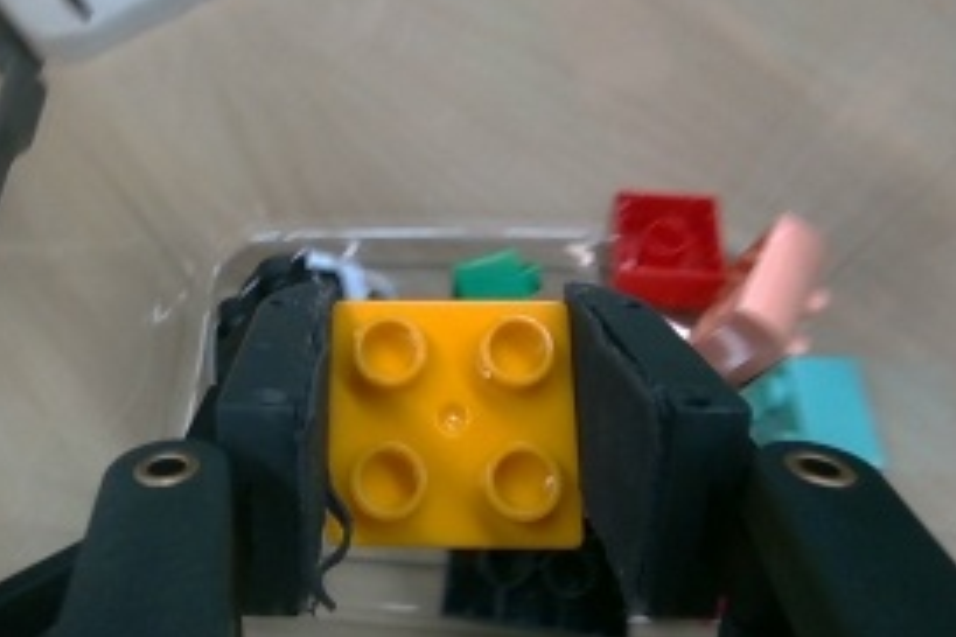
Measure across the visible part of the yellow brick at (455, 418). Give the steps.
Real size ≈ 3.0 cm
Edges: (455, 302), (455, 547)
Apparent size = 547 − 302 = 245 px
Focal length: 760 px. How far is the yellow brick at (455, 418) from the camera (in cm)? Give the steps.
Distance from the camera = focal length × real size / apparent size = 760 × 3.0 / 245 = 9.3 cm
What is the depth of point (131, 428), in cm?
25.0
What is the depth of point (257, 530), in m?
0.075
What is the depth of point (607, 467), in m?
0.083
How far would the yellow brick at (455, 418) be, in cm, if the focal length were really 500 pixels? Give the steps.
Distance from the camera = focal length × real size / apparent size = 500 × 3.0 / 245 = 6.1 cm
